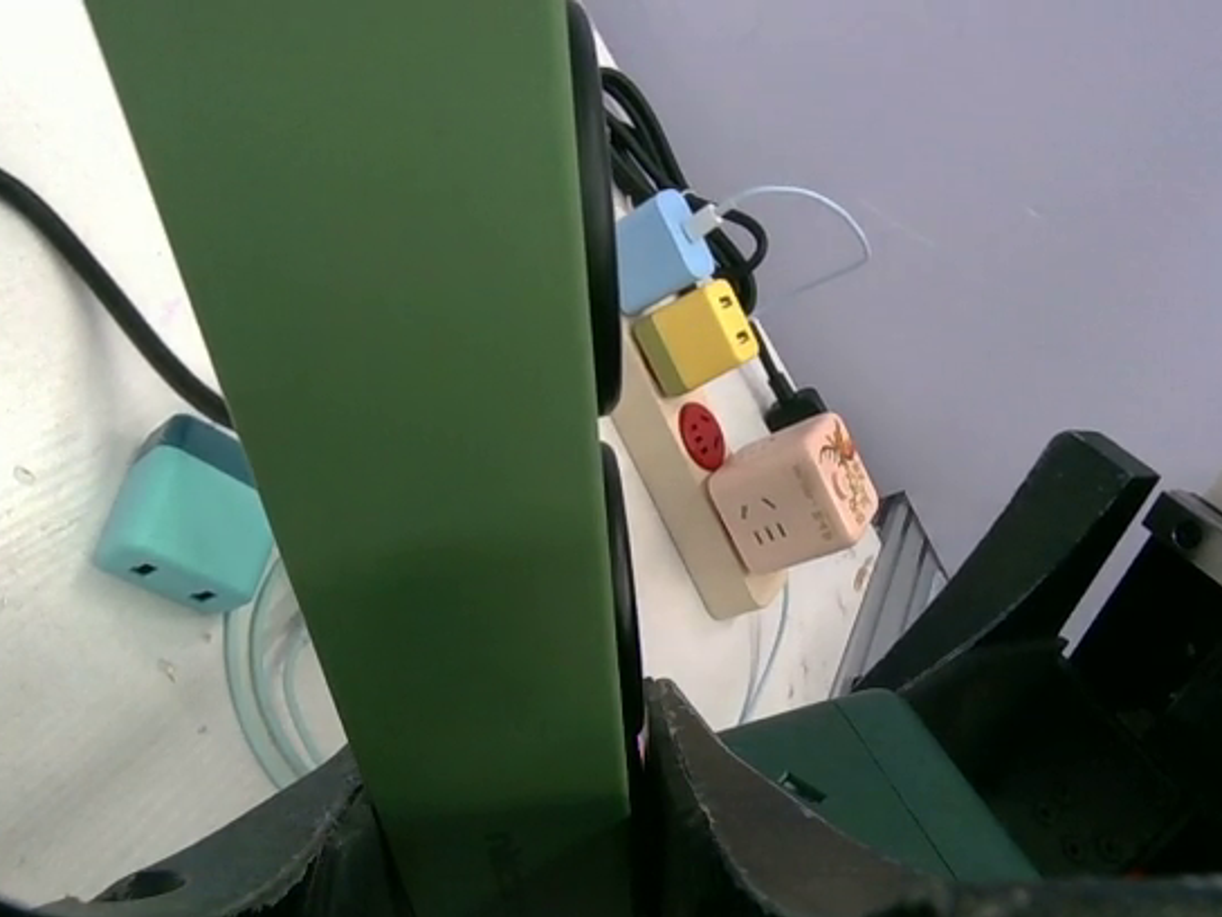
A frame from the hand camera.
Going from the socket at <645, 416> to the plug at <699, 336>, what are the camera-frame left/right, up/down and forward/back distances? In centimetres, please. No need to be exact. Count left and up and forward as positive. [-2, +3, -3]
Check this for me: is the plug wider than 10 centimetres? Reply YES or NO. NO
